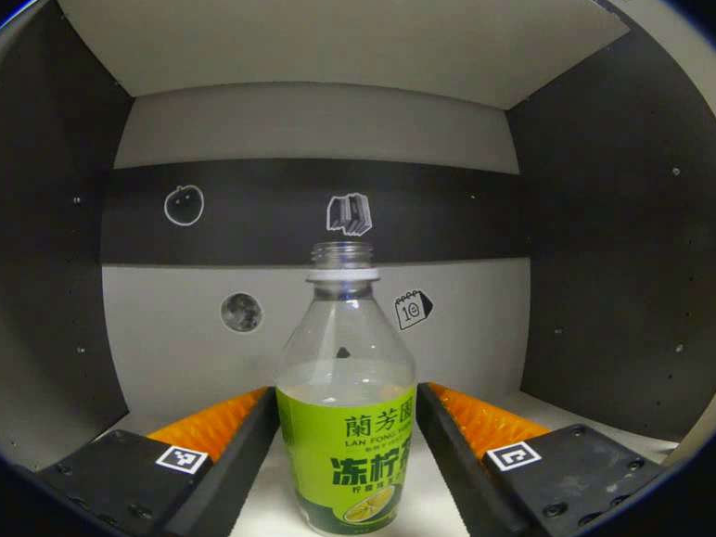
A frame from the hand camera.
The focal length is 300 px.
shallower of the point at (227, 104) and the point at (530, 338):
point at (227, 104)
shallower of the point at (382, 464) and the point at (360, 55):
point at (382, 464)
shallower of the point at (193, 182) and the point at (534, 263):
point at (193, 182)
